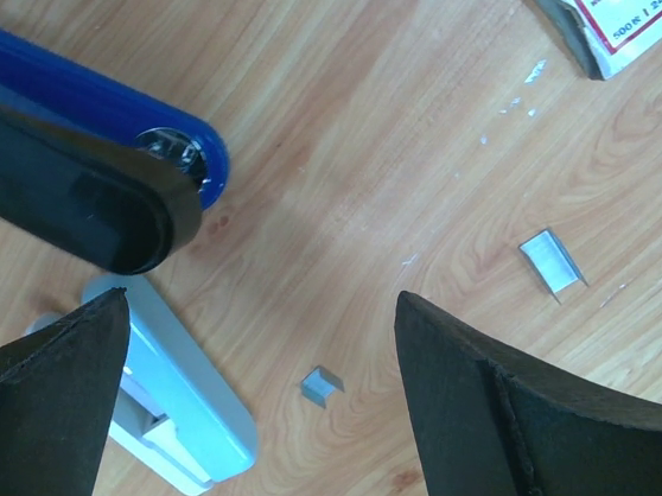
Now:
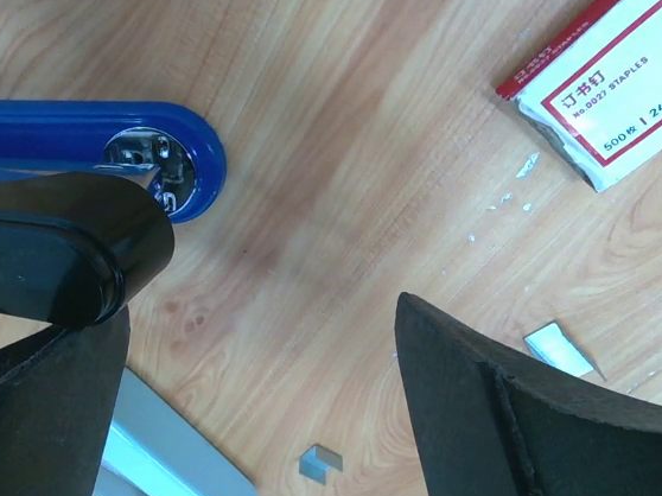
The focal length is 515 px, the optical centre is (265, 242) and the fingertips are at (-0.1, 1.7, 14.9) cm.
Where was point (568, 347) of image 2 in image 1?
[557, 256]
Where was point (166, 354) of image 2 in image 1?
[184, 259]
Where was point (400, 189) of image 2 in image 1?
[427, 87]
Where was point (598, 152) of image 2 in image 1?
[608, 41]
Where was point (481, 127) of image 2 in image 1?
[500, 31]
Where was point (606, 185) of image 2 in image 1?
[612, 73]
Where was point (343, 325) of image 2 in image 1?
[360, 230]
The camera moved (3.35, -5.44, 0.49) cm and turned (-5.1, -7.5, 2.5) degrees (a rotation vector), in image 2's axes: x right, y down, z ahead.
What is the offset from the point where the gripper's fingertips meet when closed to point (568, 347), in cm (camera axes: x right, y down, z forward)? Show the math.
Match in image 1: (557, 256)
Lens distortion: small
Without the rotation = (557, 256) rotated by (5.1, 7.5, -2.5) degrees = (654, 194)
Disparity in y = 194 − 347 = -153 px
Pixels from centre = 194 − 242 = -48 px
Depth = (focal length × move down − pixels from centre × move ahead) / disparity = (515 × (-5.44) − (-48) × 0.49) / (-153) = (-2801.6 − (-23.52)) / (-153) = -2778.08 / (-153) = 18.2 cm
Right of the camera = (x − centre x) × depth / focal length = (568 − 265) × 18.2 / 515 = 10.7 cm
Down from the camera = (y − centre y) × depth / focal length = (347 − 242) × 18.2 / 515 = 3.7 cm
Offset = (right, down, depth) − fingertips = (10.7, 3.7, 18.2) − (-0.1, 1.7, 14.9) = (10.8, 2.0, 3.3) cm
If I closed now, would that point be between the fingertips? no
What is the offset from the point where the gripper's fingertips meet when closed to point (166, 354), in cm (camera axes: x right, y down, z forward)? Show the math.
Match in image 1: (184, 259)
Lens distortion: small
Without the rotation = (184, 259) rotated by (5.1, 7.5, -2.5) degrees = (252, 215)
Disparity in y = 215 − 354 = -139 px
Pixels from centre = 215 − 242 = -27 px
Depth = (focal length × move down − pixels from centre × move ahead) / disparity = (515 × (-5.44) − (-27) × 0.49) / (-139) = (-2801.6 − (-13.23)) / (-139) = -2788.37 / (-139) = 20.1 cm
Right of the camera = (x − centre x) × depth / focal length = (166 − 265) × 20.1 / 515 = -3.9 cm
Down from the camera = (y − centre y) × depth / focal length = (354 − 242) × 20.1 / 515 = 4.4 cm
Offset = (right, down, depth) − fingertips = (-3.9, 4.4, 20.1) − (-0.1, 1.7, 14.9) = (-3.8, 2.7, 5.2) cm
If I closed now, would that point be between the fingertips? no
